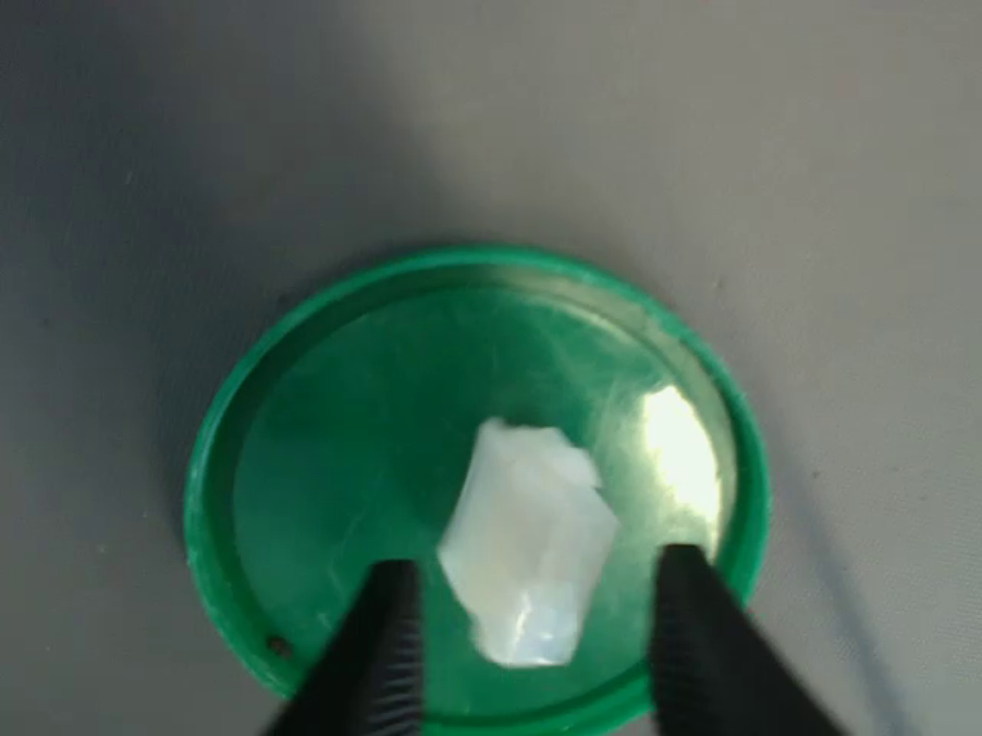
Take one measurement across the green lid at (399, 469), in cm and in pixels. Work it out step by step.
Real size: about 8.7 cm
Opposite edges: (205, 417), (758, 566)
Apparent size = sqrt((758 - 205)^2 + (566 - 417)^2) = 573 px
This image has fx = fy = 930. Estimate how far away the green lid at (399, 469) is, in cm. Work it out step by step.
Distance from the camera = focal length * real size / apparent size = 930 * 8.7 / 573 = 14.1 cm
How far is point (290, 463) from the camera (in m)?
0.139
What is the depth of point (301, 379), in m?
0.134
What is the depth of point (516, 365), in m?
0.134
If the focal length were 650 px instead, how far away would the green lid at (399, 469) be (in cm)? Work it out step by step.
Distance from the camera = focal length * real size / apparent size = 650 * 8.7 / 573 = 9.9 cm
